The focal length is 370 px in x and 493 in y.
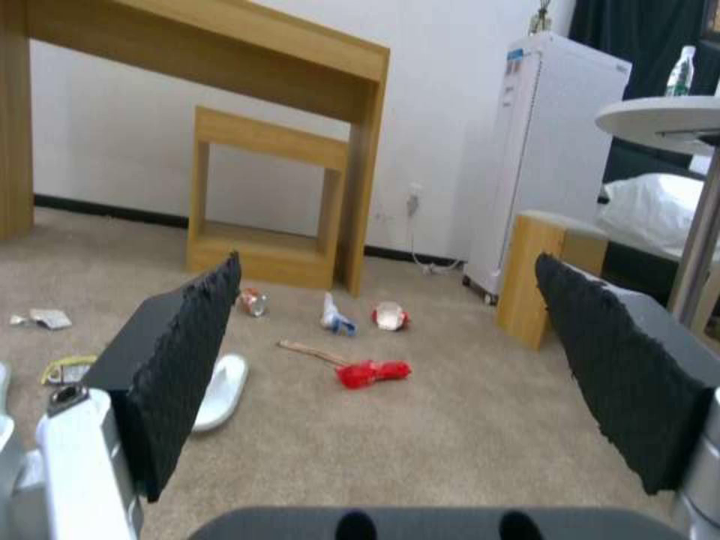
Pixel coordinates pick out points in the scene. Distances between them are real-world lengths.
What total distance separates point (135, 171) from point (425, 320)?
1531mm

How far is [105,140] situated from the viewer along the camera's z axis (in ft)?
5.70

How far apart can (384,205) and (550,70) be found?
1.00 meters

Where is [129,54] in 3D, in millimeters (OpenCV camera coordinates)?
(-945, -662, 1458)

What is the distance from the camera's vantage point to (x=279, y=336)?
3.702 feet

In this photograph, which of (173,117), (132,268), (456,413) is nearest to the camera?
(456,413)

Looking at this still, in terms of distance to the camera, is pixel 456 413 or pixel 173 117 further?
pixel 173 117

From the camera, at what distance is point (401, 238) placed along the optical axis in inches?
89.47

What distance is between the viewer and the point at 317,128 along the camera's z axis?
203.6cm

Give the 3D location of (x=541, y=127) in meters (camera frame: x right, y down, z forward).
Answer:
(0.874, -0.514, 1.723)

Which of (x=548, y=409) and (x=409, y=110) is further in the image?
(x=409, y=110)

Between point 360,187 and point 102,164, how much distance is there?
1.29m

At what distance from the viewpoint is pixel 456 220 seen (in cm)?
235.2

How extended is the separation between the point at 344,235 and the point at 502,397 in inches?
35.14

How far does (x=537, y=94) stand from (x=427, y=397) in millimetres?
1293

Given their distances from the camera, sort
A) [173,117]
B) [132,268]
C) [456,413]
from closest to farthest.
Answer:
[456,413], [132,268], [173,117]

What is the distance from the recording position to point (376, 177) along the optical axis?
7.085 ft

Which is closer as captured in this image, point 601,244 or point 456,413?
point 456,413

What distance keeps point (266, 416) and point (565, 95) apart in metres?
1.74

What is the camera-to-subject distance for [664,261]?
2114mm

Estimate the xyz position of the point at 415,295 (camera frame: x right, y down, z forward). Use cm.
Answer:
(27.5, 9.4, 177.7)

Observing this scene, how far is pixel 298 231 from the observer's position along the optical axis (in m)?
2.06

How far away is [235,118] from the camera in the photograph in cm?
134.2
